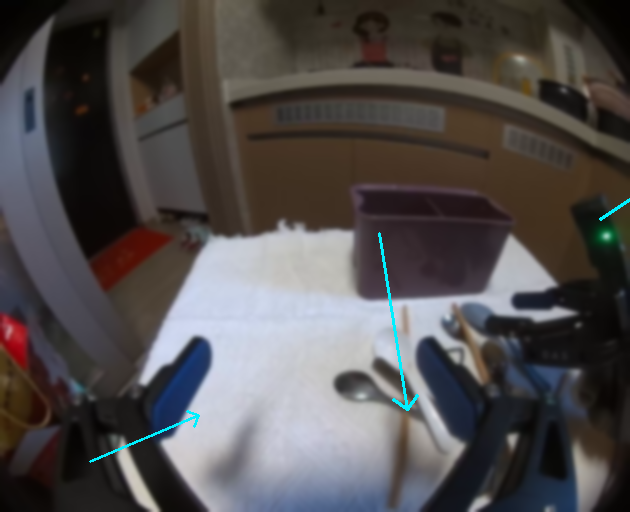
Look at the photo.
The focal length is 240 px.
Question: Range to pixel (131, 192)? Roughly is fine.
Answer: ~1.6 m

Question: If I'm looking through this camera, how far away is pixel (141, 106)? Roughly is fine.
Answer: ~1.3 m

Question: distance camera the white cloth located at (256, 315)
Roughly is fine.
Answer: ~0.3 m

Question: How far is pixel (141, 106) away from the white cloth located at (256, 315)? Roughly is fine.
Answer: ~2.2 m

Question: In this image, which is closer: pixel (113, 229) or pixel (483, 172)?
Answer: Pixel (483, 172)

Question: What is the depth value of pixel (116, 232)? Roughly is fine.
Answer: ~1.6 m

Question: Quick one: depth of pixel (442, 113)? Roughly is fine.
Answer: ~0.5 m

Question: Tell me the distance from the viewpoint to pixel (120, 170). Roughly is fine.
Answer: ~1.5 m

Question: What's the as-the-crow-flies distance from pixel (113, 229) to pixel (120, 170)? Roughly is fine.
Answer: ~0.5 m

